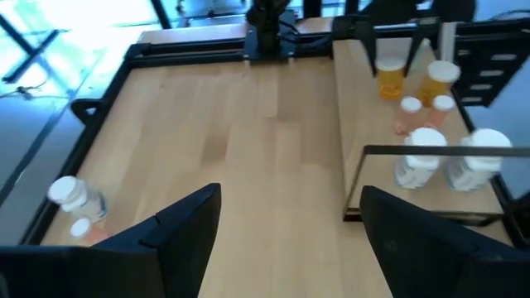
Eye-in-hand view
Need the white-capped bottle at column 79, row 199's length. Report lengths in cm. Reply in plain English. Somewhere around 9.4 centimeters.
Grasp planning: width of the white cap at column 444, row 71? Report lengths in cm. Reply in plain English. Close to 4.7 centimeters.
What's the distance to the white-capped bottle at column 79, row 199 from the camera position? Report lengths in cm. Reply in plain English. Roughly 40.3 centimeters from the viewpoint.
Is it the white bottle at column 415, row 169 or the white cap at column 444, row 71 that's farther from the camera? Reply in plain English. That would be the white cap.
